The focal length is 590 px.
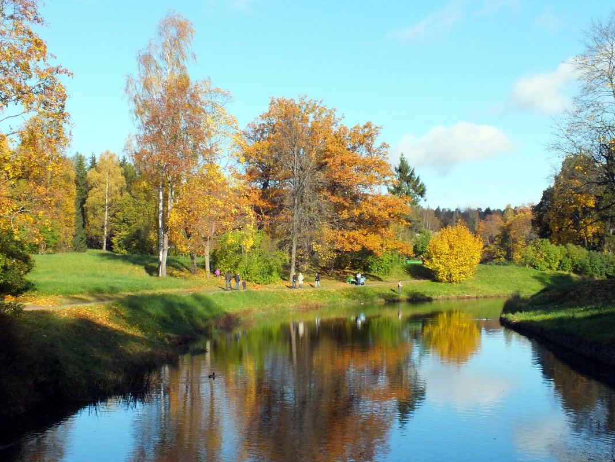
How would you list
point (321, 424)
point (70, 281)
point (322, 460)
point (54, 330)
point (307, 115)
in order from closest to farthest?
point (322, 460), point (321, 424), point (54, 330), point (70, 281), point (307, 115)

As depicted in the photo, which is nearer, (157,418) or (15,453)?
(15,453)

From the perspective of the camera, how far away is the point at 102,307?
25.7 m

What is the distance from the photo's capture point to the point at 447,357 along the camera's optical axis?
25.3m

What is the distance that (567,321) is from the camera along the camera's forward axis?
29.1 metres

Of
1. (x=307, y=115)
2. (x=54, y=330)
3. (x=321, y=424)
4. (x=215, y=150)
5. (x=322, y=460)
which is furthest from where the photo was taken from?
(x=307, y=115)

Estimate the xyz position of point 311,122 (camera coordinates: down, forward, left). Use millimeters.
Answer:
(-10111, 55255, -404)

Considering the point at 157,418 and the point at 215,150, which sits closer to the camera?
the point at 157,418

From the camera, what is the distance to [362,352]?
2622cm

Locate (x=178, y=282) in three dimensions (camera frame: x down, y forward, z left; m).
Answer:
(3.62, 41.87, 9.09)

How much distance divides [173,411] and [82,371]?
4182mm

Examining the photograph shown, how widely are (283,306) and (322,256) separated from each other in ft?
35.1

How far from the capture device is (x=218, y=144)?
4438 cm

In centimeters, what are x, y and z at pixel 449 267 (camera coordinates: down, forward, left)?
(367, 6025, -1449)

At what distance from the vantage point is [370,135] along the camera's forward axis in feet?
193

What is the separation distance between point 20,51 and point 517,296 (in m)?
35.3

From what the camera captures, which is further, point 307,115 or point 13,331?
point 307,115

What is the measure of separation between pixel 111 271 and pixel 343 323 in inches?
896

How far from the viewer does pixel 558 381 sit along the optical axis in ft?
66.7

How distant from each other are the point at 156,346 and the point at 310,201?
2853 centimetres

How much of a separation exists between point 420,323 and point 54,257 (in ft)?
120

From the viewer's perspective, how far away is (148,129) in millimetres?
42035

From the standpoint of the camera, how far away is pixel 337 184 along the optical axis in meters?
57.3
